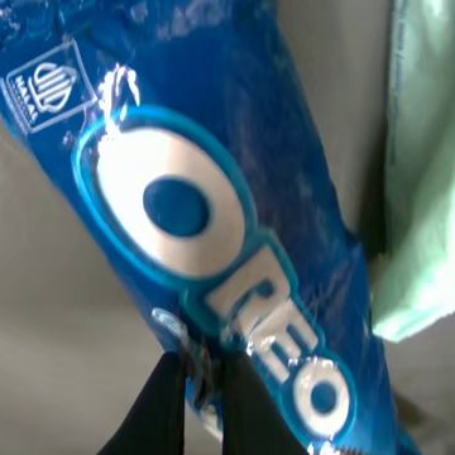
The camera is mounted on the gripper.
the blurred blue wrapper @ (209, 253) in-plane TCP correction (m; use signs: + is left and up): [-0.003, 0.035]
